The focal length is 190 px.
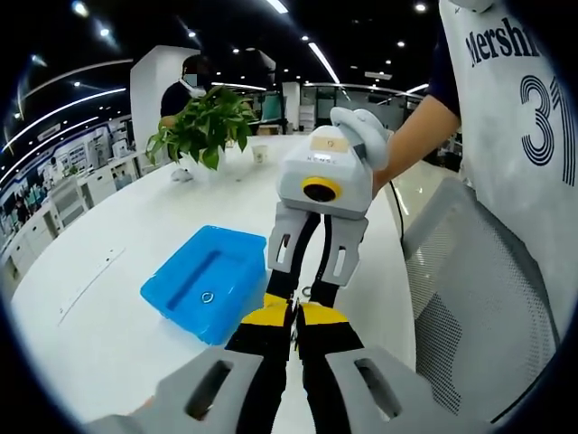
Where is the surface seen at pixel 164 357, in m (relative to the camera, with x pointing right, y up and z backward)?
(-0.159, -0.172, -0.149)

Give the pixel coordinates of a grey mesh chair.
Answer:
(461, 298)

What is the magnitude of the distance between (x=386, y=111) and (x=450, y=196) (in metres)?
6.51

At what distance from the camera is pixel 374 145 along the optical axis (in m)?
0.12

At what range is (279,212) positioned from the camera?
7.02 inches

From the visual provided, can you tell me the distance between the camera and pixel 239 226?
0.40m

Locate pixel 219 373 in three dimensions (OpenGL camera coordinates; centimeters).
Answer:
(-2.5, -5.3, -4.6)

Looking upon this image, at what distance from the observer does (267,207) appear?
468mm

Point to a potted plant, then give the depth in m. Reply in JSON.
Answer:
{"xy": [204, 127], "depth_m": 0.448}

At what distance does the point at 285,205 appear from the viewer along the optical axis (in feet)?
0.57

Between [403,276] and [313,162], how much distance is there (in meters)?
0.26

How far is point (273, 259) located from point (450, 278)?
0.26m

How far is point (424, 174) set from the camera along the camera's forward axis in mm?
3277

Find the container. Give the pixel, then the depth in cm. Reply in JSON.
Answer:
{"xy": [175, 302], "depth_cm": 22.2}

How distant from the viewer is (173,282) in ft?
0.77

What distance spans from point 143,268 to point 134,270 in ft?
0.08

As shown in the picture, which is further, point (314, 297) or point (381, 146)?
point (314, 297)

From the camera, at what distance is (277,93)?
5.098ft

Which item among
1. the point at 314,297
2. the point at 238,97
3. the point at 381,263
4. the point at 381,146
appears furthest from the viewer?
the point at 238,97

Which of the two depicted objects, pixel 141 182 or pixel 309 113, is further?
pixel 309 113
